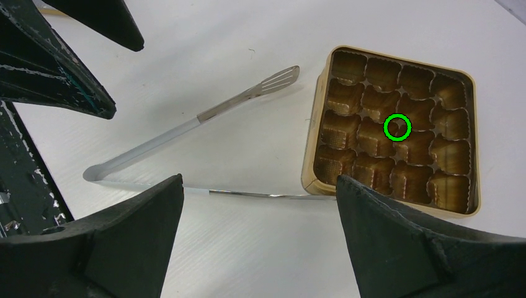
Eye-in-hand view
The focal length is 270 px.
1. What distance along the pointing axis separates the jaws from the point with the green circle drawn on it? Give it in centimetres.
I'd say 13.0 centimetres.
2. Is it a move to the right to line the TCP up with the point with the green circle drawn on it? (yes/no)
yes
